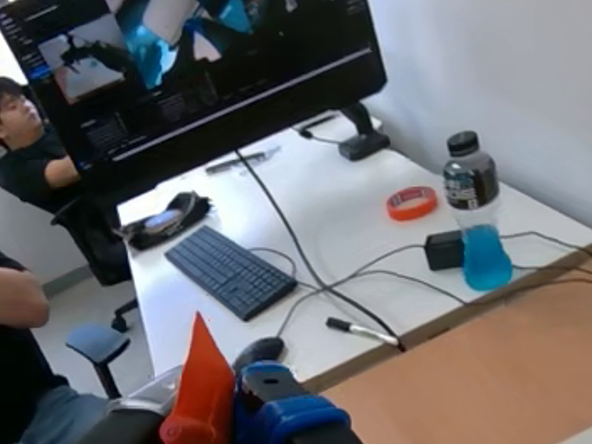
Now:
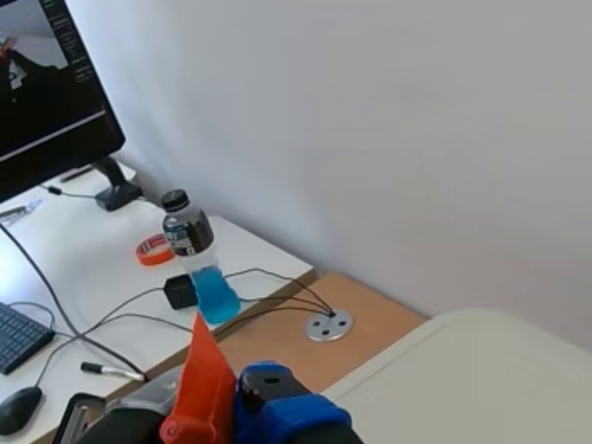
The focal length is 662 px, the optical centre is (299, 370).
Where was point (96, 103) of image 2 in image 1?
[363, 39]
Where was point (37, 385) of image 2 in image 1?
[279, 336]
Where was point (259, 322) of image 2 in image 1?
[537, 294]
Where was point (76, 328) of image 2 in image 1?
[322, 280]
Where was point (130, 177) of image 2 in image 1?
[376, 126]
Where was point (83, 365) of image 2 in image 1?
[328, 321]
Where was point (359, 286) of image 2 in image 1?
out of view
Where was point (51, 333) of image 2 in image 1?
[293, 283]
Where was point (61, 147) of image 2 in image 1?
[321, 86]
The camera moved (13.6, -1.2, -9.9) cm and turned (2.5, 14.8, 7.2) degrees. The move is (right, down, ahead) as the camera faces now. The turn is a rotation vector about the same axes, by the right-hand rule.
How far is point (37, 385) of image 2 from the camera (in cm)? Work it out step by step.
Match in image 1: (279, 336)
Lens distortion: small
Corrected for the turn = (279, 336) rotated by (-2.5, -14.8, -7.2) degrees = (101, 378)
Parallax in x = 101 − 37 = 64 px
Pixels from centre = 101 − 299 = -198 px
Depth = (focal length × move right − pixels from centre × move ahead) ÷ parallax = (662 × 13.6 − (-198) × (-9.9)) ÷ 64 = (9003.2 − 1960.2) ÷ 64 = 7043 ÷ 64 = 110.0 cm
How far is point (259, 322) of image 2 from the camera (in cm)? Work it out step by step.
Match in image 1: (537, 294)
Lens distortion: small
Corrected for the turn = (537, 294) rotated by (-2.5, -14.8, -7.2) degrees = (348, 309)
Parallax in x = 348 − 259 = 89 px
Pixels from centre = 348 − 299 = 49 px
Depth = (focal length × move right − pixels from centre × move ahead) ÷ parallax = (662 × 13.6 − 49 × (-9.9)) ÷ 89 = (9003.2 − (-485.1)) ÷ 89 = 9488.3 ÷ 89 = 106.6 cm
